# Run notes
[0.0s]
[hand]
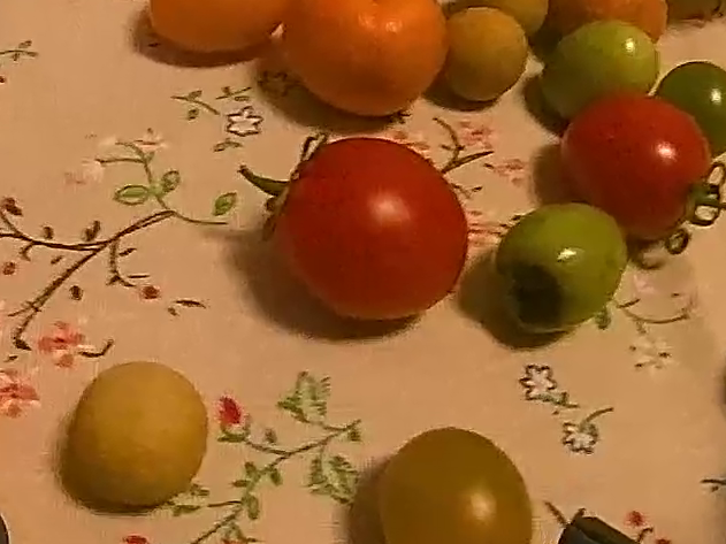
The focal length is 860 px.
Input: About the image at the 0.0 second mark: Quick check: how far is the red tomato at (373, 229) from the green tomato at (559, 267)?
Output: about 0.036 m
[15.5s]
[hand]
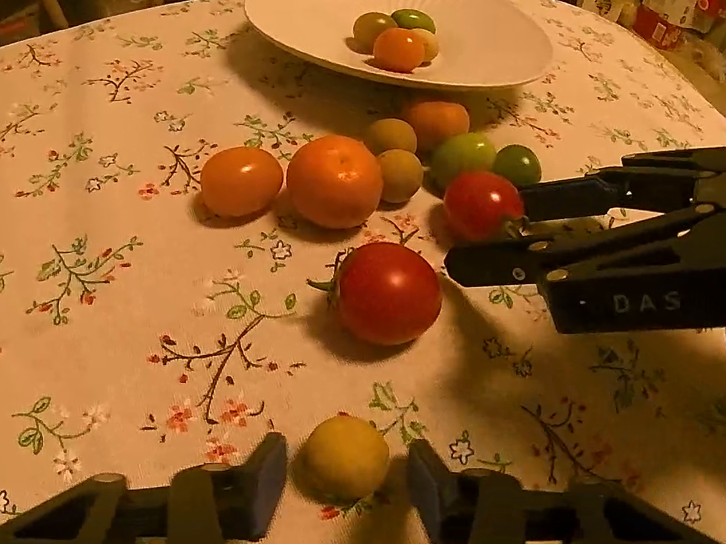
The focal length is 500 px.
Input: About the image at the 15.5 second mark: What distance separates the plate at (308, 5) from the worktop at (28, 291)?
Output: about 0.237 m
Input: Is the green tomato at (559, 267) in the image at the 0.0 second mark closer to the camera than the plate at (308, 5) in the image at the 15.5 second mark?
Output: yep
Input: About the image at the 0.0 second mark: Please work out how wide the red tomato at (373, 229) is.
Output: about 0.031 m
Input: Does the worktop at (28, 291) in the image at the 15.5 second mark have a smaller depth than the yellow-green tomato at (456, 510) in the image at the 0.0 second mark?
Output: nope
